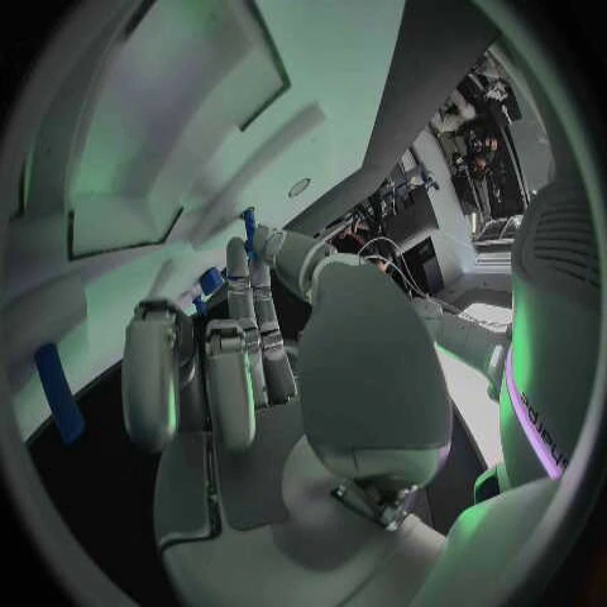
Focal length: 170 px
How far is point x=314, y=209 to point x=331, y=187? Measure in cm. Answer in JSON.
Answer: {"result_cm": 6.8}
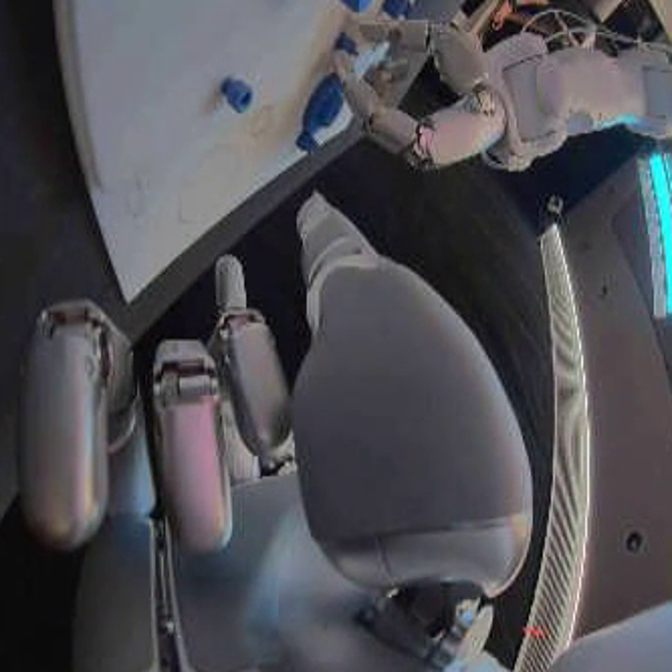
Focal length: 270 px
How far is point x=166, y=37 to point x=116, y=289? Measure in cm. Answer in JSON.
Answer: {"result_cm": 15.4}
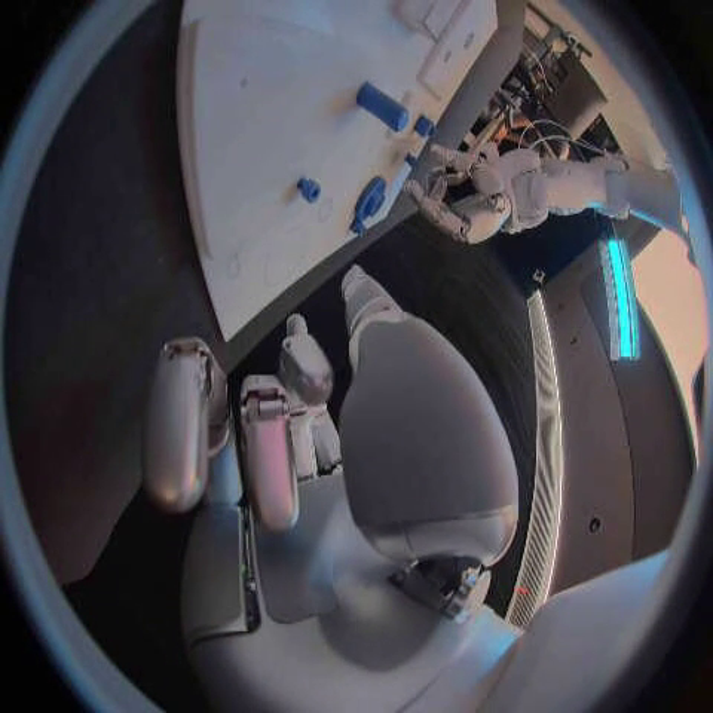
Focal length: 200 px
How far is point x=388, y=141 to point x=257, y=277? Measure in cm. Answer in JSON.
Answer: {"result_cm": 19.9}
